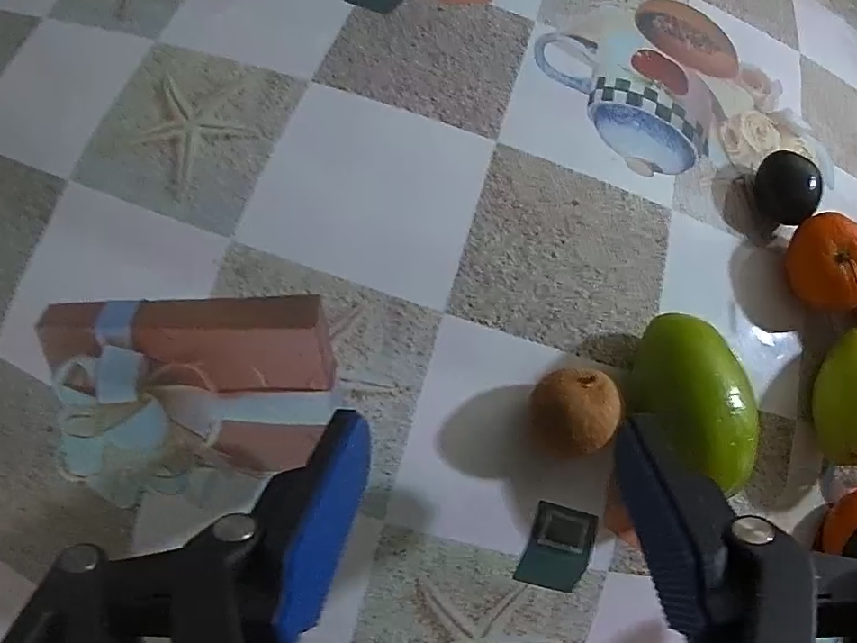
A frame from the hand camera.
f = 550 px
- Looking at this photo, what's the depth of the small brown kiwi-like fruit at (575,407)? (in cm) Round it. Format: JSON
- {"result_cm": 14}
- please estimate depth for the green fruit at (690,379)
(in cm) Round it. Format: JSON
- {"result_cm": 14}
